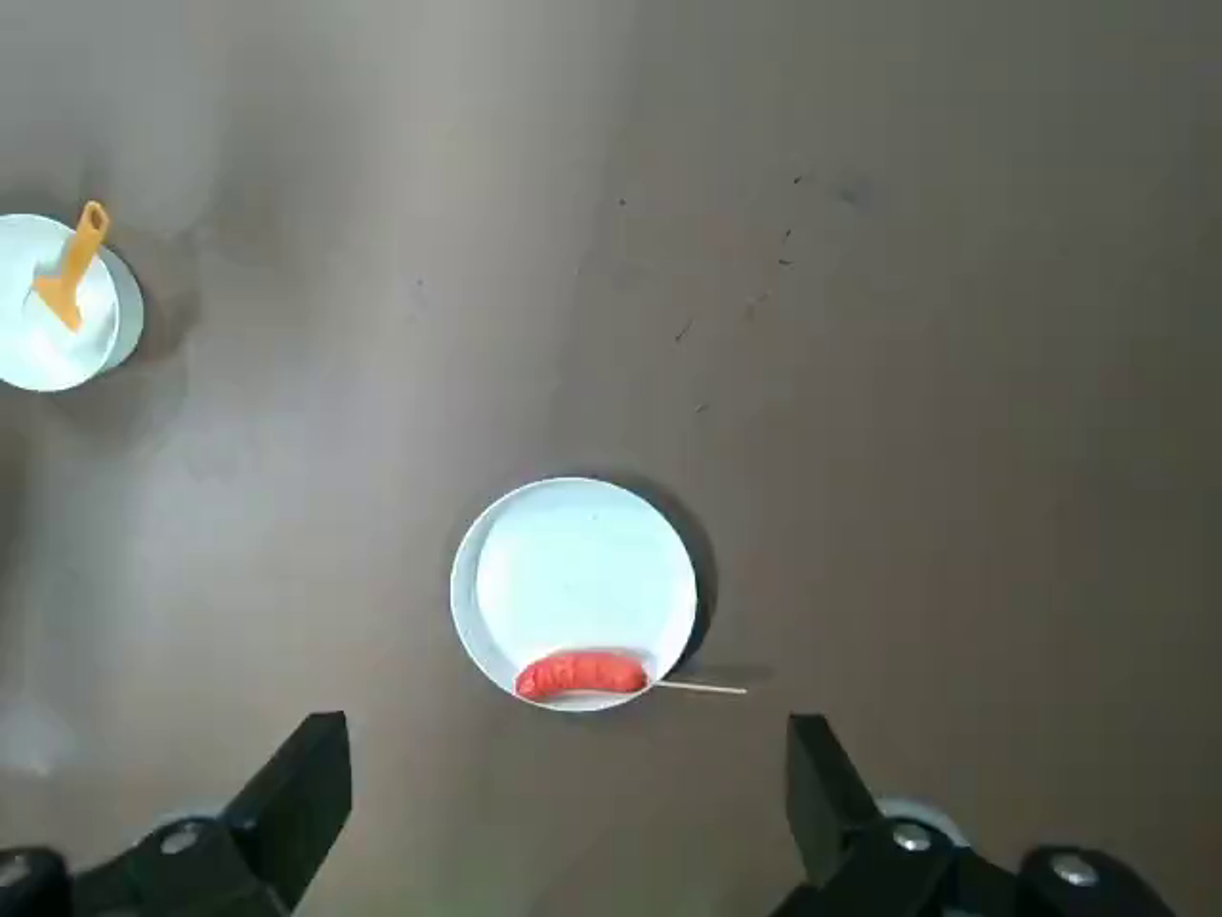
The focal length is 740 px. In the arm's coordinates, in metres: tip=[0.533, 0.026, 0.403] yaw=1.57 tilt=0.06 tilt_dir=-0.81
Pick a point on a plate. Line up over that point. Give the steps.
Plate: at (569, 564)
Where the gripper would land: (626, 452)
Offset right in the image ≈ -0.043 m
Offset up in the image ≈ -0.086 m
Image right, in the arm's axes = (cos(yaw), sin(yaw)) = (cos(1.57), sin(1.57)) = (0.001, 1.000)
Image up, in the arm's axes = (-sin(yaw), cos(yaw)) = (-1.000, 0.001)
Move = offset right * image right + offset up * image up = -0.043 * (0.001, 1.000) + (-0.086) * (-1.000, 0.001) = (0.086, -0.043) m
Target = tip + move = (0.533, 0.026) + (0.086, -0.043) = (0.619, -0.017) m
Distance to move = sqrt(0.086^2 + (-0.043)^2) = 0.096 m
Lined up before moving (within 0.02 m)? 0.096 >= 0.02, so no
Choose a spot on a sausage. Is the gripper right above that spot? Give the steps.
Sausage: at (596, 669)
Where the gripper would land: (626, 452)
Offset right in the image ≈ -0.022 m
Offset up in the image ≈ -0.160 m
Image right, in the arm's axes = (cos(yaw), sin(yaw)) = (cos(1.57), sin(1.57)) = (0.001, 1.000)
Image up, in the arm's axes = (-sin(yaw), cos(yaw)) = (-1.000, 0.001)
Move = offset right * image right + offset up * image up = -0.022 * (0.001, 1.000) + (-0.160) * (-1.000, 0.001) = (0.160, -0.022) m
Target = tip + move = (0.533, 0.026) + (0.160, -0.022) = (0.693, 0.004) m
Distance to move = sqrt(0.160^2 + (-0.022)^2) = 0.162 m
Lined up (within 0.02 m)? 0.162 >= 0.02, so no
